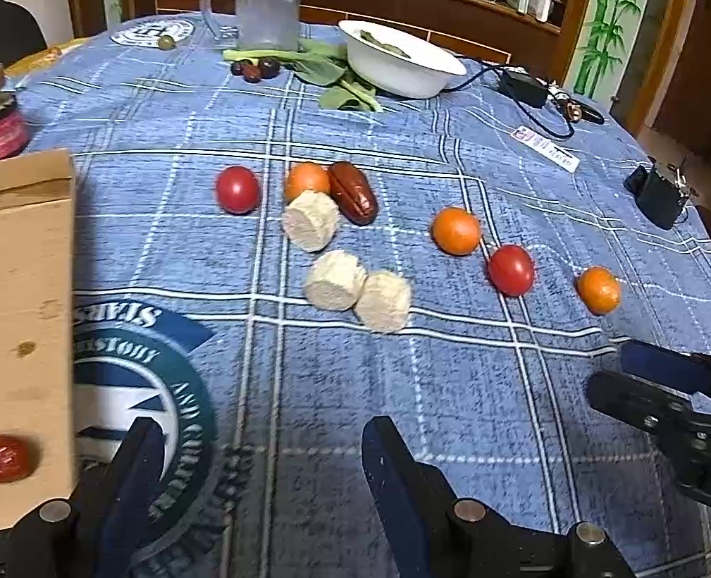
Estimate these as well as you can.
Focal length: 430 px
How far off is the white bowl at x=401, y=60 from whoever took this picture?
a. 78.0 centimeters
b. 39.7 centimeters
b

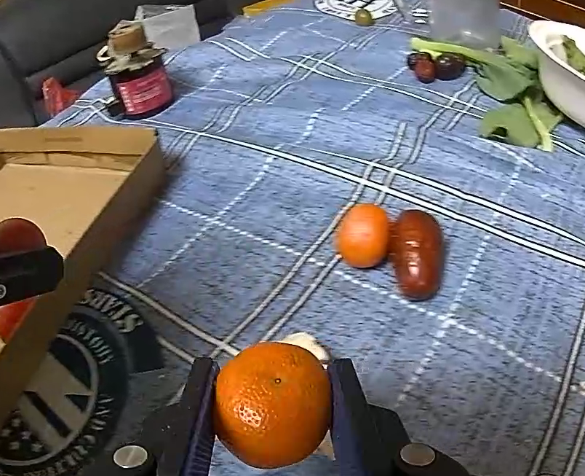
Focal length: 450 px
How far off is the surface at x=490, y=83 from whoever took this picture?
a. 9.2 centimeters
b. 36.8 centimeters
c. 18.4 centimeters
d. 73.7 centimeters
b

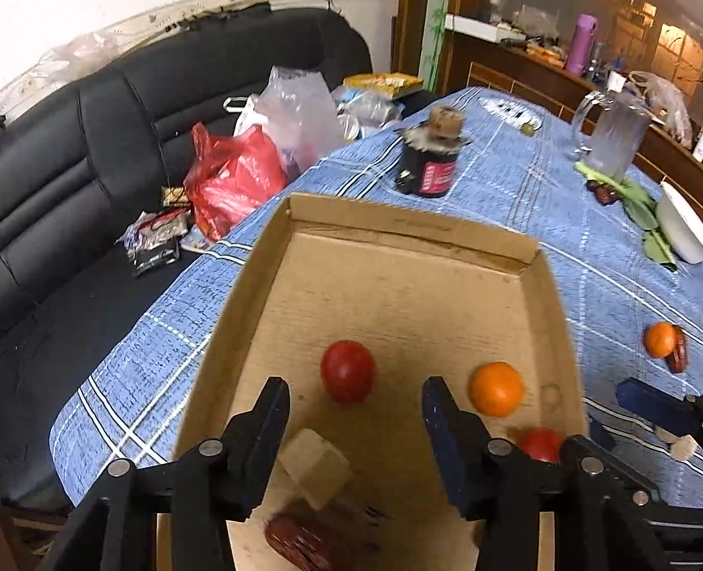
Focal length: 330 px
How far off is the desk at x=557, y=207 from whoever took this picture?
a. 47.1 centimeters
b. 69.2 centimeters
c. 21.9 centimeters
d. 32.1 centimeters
d

